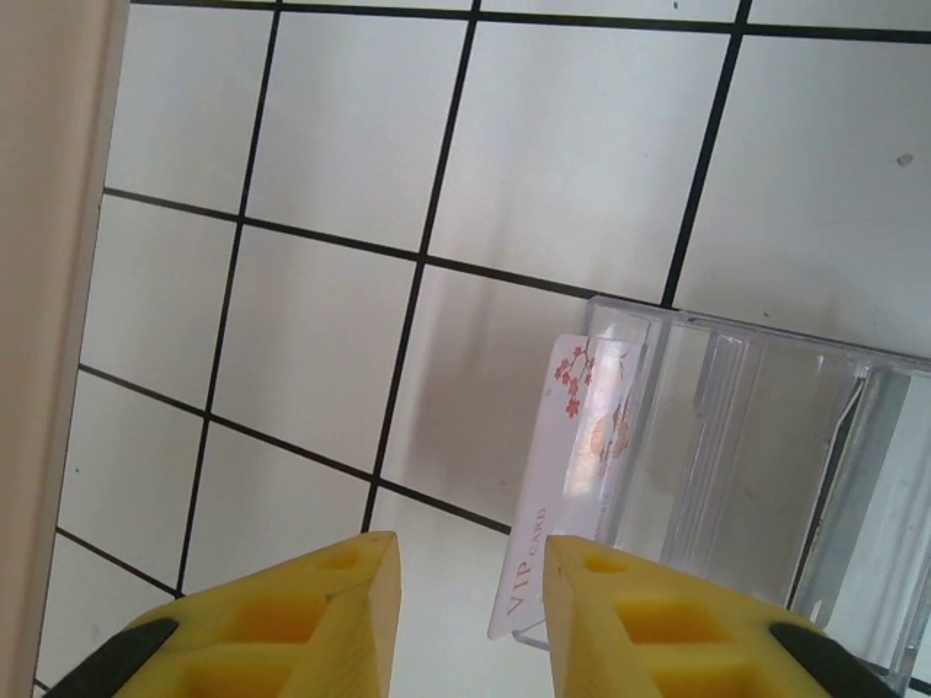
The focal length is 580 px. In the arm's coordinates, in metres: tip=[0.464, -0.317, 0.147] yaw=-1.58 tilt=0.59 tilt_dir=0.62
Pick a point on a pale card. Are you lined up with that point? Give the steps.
Pale card: at (560, 495)
Going straight down, the gripper lands at: (561, 477)
Gap right in the picture ≈ -0.003 m
Gap up in the picture ≈ -0.007 m
Picture right, in the arm's axes = (cos(yaw), sin(yaw)) = (cos(-1.58), sin(-1.58)) = (-0.009, -1.000)
Picture up, in the arm's axes = (-sin(yaw), cos(yaw)) = (1.000, -0.009)
Move = gap right × picture right + gap up × picture up = -0.003 × (-0.009, -1.000) + (-0.007) × (1.000, -0.009) = (-0.007, 0.003) m
Goal = tip + move = (0.464, -0.317) + (-0.007, 0.003) = (0.457, -0.314) m
Length of the move = √((-0.007)² + 0.003²) = 0.008 m
Lined up (within 0.02 m)? 0.008 < 0.02, so yes
